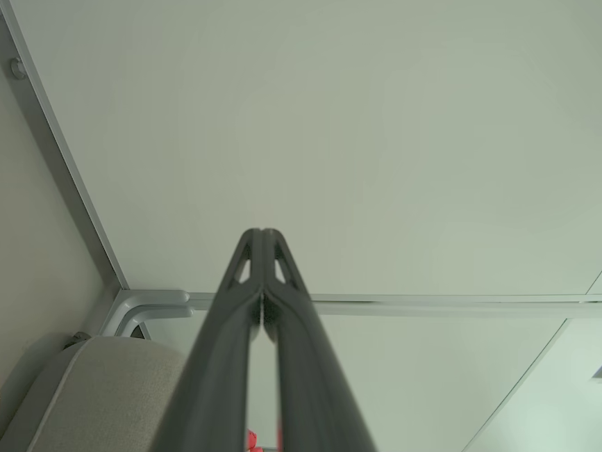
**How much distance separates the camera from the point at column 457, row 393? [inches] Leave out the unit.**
42.8

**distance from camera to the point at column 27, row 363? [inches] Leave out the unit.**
22.3

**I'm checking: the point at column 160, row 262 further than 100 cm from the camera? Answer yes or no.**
No.

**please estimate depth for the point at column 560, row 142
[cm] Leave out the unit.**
65.3

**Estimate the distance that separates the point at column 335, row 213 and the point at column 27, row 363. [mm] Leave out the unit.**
690

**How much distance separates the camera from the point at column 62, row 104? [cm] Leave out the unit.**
57.6

